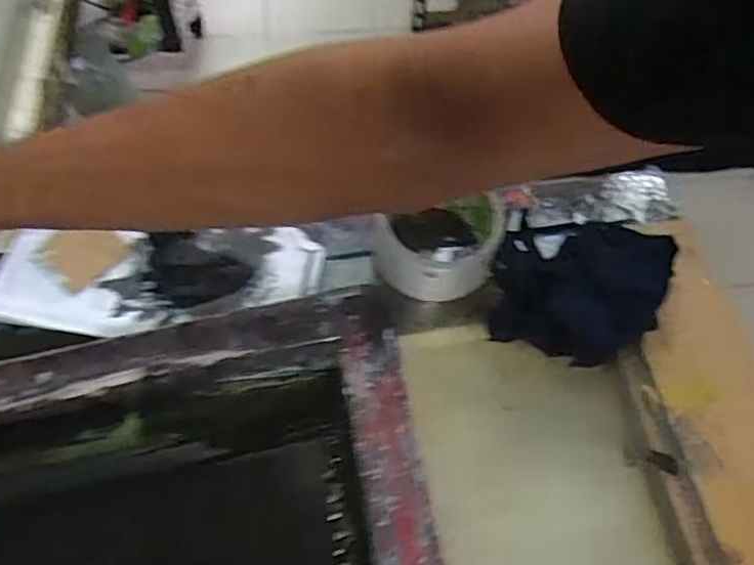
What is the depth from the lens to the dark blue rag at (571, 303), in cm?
45.7
